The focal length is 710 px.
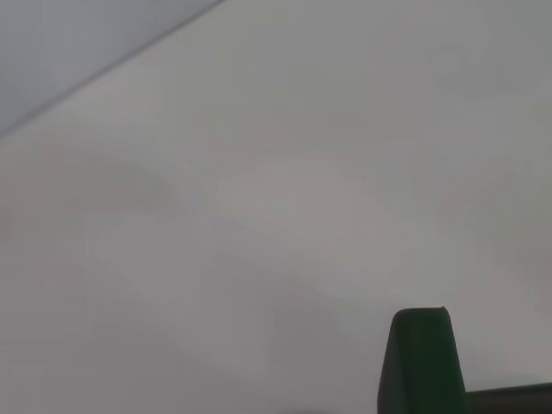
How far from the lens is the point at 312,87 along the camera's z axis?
0.428 meters

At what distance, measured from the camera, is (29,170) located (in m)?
0.372

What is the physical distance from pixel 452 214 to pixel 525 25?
0.191 m

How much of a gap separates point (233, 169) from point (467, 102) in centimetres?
15.0

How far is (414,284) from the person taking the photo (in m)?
0.335

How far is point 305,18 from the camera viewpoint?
1.565 feet

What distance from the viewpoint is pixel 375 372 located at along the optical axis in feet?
0.994

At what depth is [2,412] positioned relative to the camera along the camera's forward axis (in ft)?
0.935

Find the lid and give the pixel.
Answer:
(423, 394)

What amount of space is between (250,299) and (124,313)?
56 millimetres

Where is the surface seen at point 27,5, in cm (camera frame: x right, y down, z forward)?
(-12.2, -9.9, 35.3)

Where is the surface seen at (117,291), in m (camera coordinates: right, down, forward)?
(-0.071, 0.038, 0.325)

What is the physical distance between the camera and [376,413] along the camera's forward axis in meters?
0.290

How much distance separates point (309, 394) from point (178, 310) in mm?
69

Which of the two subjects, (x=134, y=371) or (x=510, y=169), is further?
(x=510, y=169)

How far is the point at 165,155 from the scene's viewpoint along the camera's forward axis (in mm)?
384

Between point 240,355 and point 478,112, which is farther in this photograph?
point 478,112

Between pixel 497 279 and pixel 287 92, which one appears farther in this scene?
pixel 287 92
